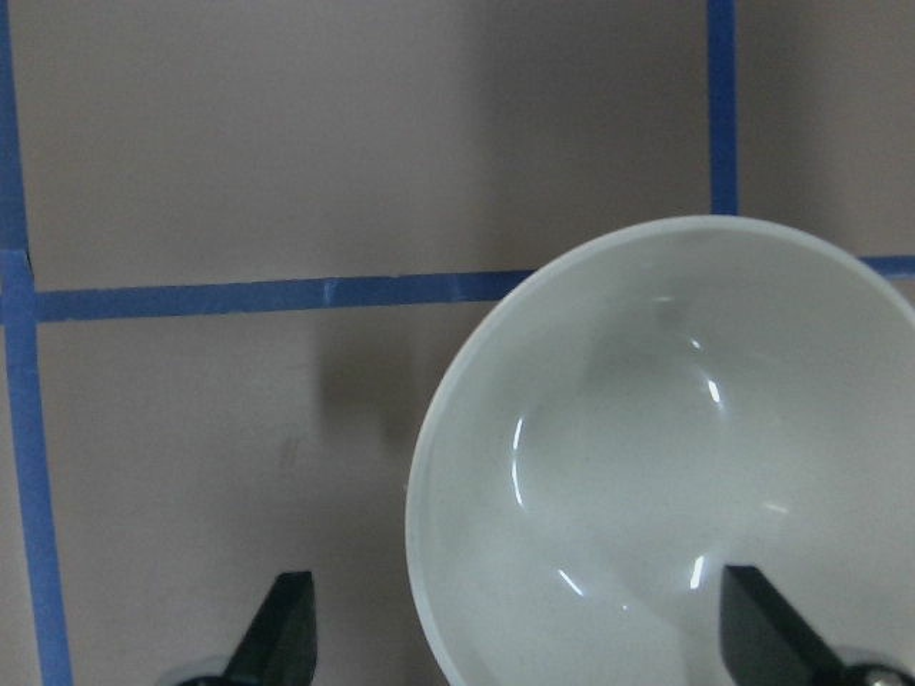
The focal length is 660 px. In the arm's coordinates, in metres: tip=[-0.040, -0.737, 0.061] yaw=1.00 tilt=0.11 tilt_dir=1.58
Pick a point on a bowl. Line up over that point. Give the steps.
Bowl: at (681, 406)
Spot straight below the gripper: (486, 517)
Offset right in the image ≈ 0.071 m
Offset up in the image ≈ 0.030 m
Image right, in the arm's axes = (cos(yaw), sin(yaw)) = (cos(1.00), sin(1.00)) = (0.540, 0.841)
Image up, in the arm's axes = (-sin(yaw), cos(yaw)) = (-0.841, 0.540)
Move = offset right · image right + offset up · image up = 0.071 · (0.540, 0.841) + 0.030 · (-0.841, 0.540) = (0.013, 0.076) m
Goal = tip + move = (-0.040, -0.737) + (0.013, 0.076) = (-0.027, -0.661) m
Length of the move = √(0.013² + 0.076²) = 0.077 m
Lined up before the move (within 0.02 m)? 0.077 ≥ 0.02, so no
